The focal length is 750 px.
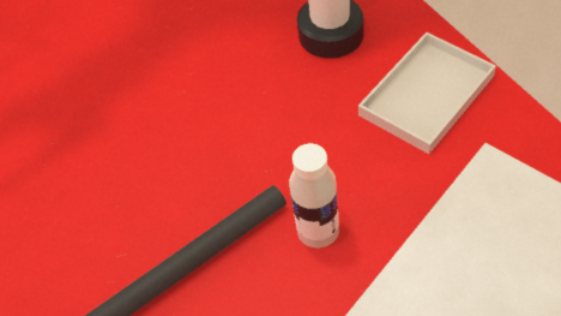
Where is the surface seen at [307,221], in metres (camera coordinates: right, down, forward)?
(0.025, 0.060, 0.707)

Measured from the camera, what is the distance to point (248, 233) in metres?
0.763

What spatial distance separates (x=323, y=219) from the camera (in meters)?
0.704

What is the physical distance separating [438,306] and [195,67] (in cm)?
41.9

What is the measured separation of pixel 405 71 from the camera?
0.867m

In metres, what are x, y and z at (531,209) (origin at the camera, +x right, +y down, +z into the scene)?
(0.241, 0.049, 0.707)

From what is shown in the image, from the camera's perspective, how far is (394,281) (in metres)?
0.678

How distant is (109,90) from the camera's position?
89.8 cm

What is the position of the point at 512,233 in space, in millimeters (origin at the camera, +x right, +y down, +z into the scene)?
(219, 71, 694)

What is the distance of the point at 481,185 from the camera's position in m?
0.729

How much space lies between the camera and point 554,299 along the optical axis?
650 mm

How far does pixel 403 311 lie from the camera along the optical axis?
659 mm

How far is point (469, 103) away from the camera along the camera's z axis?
2.718 ft
